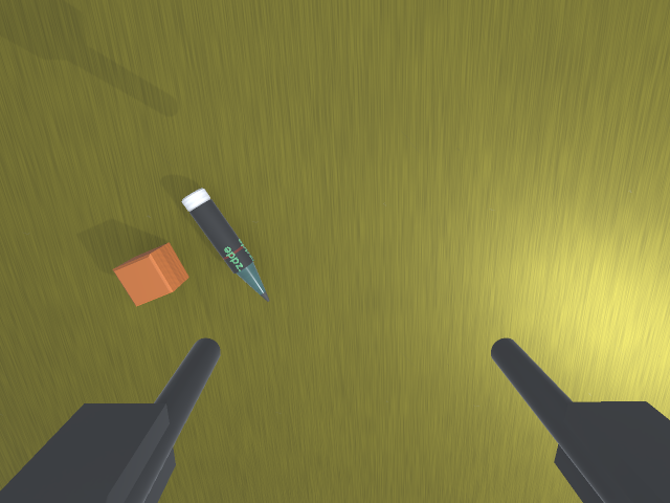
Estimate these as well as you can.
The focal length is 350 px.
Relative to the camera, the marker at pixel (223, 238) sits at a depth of 0.222 meters.
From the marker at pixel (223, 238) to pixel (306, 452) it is 0.198 meters.
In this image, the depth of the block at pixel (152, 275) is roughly 0.217 meters.
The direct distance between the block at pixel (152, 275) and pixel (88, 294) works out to 0.076 meters.
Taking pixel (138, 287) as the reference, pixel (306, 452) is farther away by 0.075 meters.
